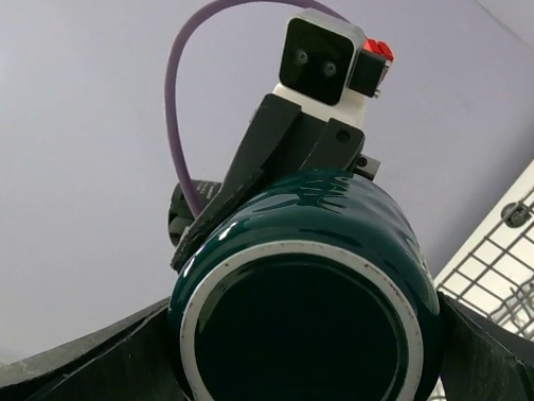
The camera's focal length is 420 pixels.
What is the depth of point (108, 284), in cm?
79.8
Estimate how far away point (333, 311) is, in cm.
11.4
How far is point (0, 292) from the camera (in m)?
0.80
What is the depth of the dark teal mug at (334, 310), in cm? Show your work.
Real span: about 7.9 cm
Opposite edges: (178, 370), (429, 275)
Apparent span = sqrt((429 - 178)^2 + (370 - 275)^2) = 268 px
Depth = focal length * real span / apparent span = 420 * 7.9 / 268 = 12.4 cm
